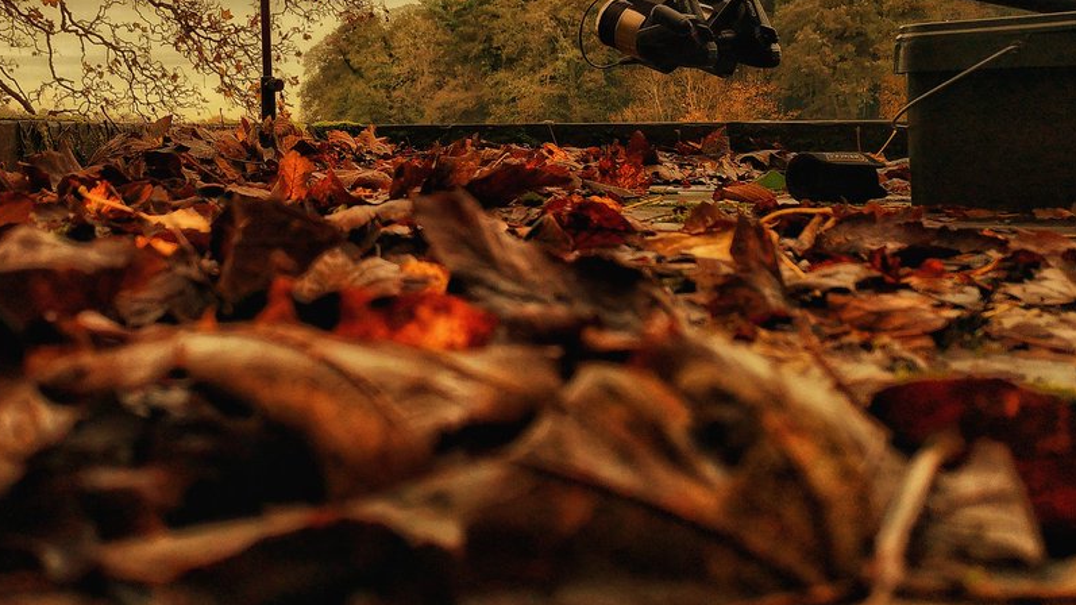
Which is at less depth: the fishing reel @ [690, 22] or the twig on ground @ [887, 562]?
The twig on ground
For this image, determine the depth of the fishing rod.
98.6 centimetres
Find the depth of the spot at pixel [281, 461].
18.6 centimetres
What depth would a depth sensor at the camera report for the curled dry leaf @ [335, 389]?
18.5 centimetres
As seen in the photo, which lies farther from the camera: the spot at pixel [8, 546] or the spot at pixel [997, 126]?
The spot at pixel [997, 126]
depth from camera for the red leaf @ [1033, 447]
19.8 centimetres
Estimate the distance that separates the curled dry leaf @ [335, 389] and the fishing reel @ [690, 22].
83.5 centimetres
